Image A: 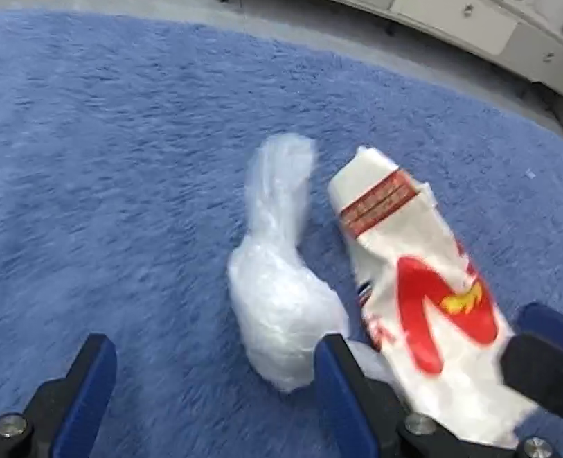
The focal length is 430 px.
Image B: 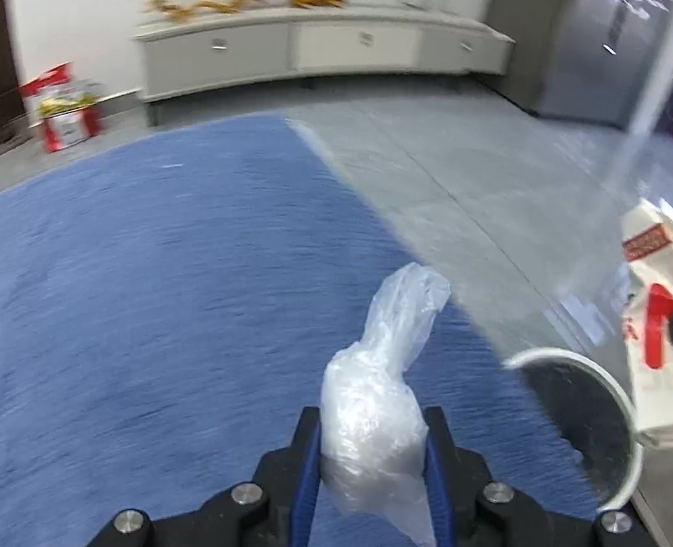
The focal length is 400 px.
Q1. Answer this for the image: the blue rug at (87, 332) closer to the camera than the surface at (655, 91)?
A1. Yes.

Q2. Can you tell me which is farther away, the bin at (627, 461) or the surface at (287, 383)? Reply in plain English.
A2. The bin at (627, 461), by depth.

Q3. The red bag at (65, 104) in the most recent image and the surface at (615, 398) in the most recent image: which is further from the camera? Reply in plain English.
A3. The red bag at (65, 104) in the most recent image is further away.

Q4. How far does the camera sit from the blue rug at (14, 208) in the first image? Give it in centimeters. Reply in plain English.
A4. The camera is 14.4 centimetres from the blue rug at (14, 208) in the first image.

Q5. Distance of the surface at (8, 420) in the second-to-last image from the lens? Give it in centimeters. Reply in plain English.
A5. Its depth is about 6.7 centimetres.

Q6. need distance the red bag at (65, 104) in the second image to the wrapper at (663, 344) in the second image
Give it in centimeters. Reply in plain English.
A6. About 183.1 centimetres apart.

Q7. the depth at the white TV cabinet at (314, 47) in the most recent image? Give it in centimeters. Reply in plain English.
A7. The white TV cabinet at (314, 47) in the most recent image sits about 148.1 centimetres away.

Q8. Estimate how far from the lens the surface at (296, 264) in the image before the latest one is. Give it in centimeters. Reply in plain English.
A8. It's 13.9 centimetres away.

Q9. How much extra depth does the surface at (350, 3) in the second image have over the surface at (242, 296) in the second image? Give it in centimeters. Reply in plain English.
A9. I'd say 135.7 centimetres.

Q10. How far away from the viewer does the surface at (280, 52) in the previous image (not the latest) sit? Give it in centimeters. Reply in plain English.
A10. The depth is 26.9 centimetres.

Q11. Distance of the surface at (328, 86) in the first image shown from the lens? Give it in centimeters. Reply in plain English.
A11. The camera is 26.1 centimetres from the surface at (328, 86) in the first image shown.

